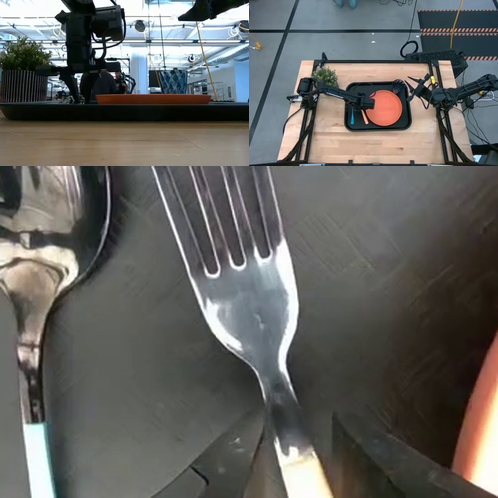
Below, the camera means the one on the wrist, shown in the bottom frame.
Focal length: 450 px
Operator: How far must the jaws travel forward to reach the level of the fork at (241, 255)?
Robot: ~1.1 cm
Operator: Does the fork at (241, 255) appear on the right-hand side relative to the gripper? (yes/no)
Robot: no
